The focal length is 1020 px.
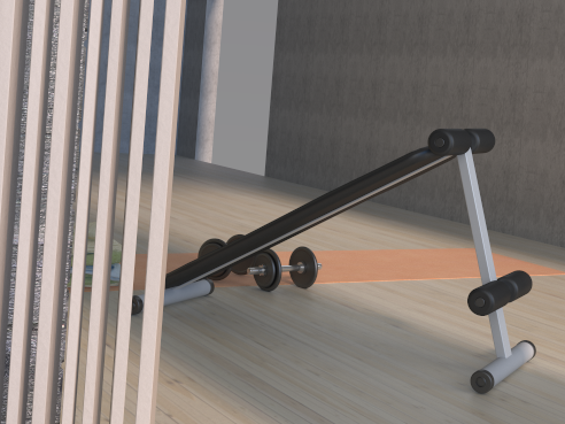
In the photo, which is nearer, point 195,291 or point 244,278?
point 195,291

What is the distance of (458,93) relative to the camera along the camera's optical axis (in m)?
6.94

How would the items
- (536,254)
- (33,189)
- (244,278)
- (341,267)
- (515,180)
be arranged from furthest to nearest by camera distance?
(515,180)
(536,254)
(341,267)
(244,278)
(33,189)

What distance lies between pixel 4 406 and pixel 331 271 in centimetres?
322

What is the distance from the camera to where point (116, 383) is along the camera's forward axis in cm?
110

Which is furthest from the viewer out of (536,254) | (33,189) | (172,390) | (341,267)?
(536,254)

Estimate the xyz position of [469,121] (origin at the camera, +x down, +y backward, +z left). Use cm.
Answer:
(-61, -685, -125)

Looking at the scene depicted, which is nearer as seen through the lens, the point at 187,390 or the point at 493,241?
the point at 187,390

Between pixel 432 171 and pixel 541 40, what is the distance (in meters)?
1.31

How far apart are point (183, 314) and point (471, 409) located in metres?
1.20

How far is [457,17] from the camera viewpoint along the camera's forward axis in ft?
22.8

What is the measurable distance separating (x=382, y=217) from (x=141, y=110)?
19.3 feet

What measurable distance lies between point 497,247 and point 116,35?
201 inches

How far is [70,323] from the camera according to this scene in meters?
1.06

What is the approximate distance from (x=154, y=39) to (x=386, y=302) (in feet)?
22.6

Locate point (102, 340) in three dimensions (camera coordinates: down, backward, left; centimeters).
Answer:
(14, -111, 19)

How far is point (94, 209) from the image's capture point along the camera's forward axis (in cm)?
613

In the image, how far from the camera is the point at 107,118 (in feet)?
3.44

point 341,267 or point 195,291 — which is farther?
point 341,267

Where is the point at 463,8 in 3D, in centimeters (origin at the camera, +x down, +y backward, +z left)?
(-138, -689, -123)

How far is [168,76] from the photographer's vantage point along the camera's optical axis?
1075 millimetres

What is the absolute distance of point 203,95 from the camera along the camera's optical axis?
1034 centimetres

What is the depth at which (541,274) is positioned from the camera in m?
5.14
